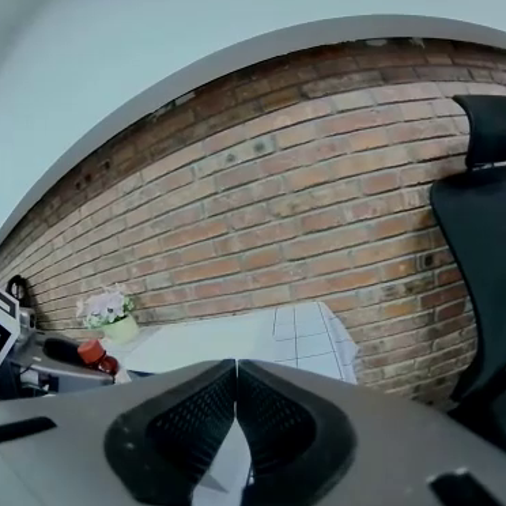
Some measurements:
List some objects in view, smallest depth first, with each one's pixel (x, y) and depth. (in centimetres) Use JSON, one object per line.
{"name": "red bottle", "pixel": [91, 352], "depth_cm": 21.3}
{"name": "flower pot", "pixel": [124, 331], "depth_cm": 61.7}

